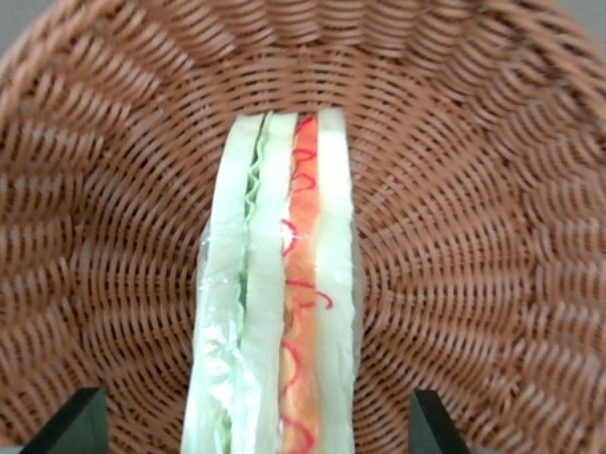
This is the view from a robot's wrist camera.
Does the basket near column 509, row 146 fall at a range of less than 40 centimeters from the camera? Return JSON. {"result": true}
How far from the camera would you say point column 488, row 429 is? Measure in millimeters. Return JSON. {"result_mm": 247}
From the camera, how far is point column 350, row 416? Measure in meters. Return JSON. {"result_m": 0.151}
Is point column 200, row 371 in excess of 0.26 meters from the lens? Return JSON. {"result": false}
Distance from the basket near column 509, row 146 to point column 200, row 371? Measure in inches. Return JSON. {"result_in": 6.6}
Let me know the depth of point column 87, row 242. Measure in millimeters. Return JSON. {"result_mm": 238}
